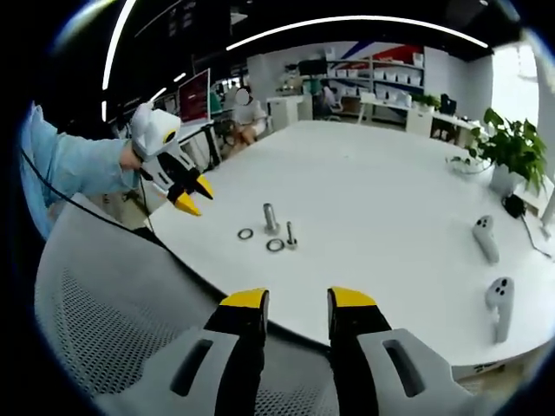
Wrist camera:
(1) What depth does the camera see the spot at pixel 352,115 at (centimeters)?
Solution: Estimated at 460.6 centimeters.
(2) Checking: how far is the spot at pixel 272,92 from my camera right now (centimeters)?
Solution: Around 477.5 centimeters.
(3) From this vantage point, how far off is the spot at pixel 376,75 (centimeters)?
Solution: Roughly 370.3 centimeters.
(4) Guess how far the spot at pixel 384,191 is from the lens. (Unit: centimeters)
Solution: 45.3 centimeters, roughly.
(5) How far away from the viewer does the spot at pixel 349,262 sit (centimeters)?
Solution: Maybe 29.9 centimeters.
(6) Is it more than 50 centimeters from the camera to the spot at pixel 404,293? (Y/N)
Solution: N
